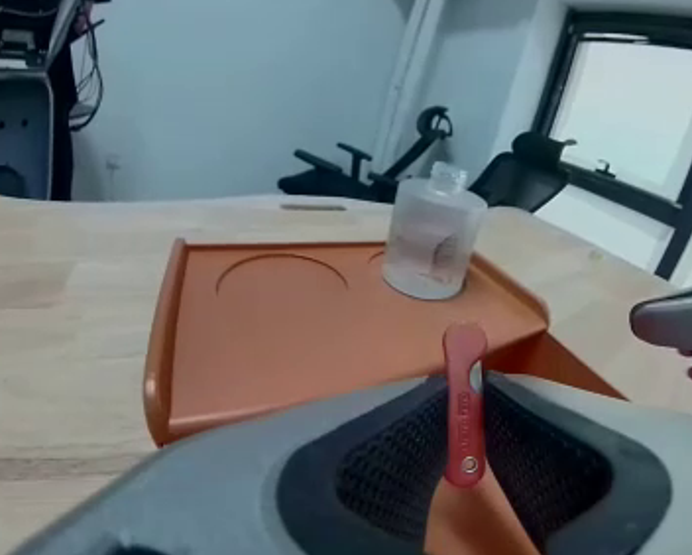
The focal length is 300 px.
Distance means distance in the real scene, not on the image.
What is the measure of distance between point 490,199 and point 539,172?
0.768ft

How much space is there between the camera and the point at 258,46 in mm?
1492

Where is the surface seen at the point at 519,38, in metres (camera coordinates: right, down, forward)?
(0.746, -1.144, 0.962)

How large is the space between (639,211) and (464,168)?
90.6 centimetres

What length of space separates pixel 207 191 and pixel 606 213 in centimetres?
225.5

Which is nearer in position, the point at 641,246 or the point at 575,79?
the point at 641,246

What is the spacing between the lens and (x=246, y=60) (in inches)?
59.80

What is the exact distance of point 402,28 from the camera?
162.3cm

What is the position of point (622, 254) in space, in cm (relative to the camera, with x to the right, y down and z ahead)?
(119.5, -5.9, 93.8)

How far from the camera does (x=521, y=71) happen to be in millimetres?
1014

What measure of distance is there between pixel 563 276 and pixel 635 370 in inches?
9.04

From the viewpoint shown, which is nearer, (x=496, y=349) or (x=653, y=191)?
(x=496, y=349)

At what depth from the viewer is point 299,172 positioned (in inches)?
78.99

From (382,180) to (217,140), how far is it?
1119 millimetres

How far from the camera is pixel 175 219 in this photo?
407 mm

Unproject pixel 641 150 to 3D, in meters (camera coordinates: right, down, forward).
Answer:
(1.229, -0.525, 0.771)

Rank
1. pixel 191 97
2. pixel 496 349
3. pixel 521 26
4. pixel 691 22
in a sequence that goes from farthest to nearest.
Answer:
1. pixel 191 97
2. pixel 521 26
3. pixel 691 22
4. pixel 496 349

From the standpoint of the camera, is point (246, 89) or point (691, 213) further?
point (246, 89)

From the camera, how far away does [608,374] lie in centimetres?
22.9

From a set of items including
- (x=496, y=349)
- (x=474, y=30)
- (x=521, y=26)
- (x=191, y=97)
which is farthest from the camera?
(x=191, y=97)

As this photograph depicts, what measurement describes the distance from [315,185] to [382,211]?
0.974m

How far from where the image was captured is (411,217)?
0.185 metres

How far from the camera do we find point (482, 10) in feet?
3.708
